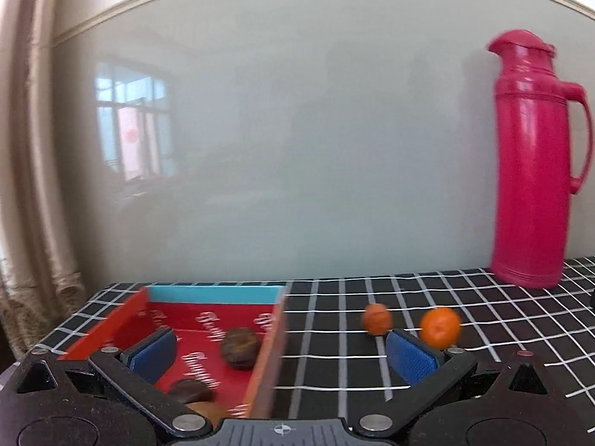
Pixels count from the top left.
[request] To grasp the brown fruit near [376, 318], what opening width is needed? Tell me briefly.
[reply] A gripper closing on the brown fruit near [376, 318] needs an opening of about 33mm.
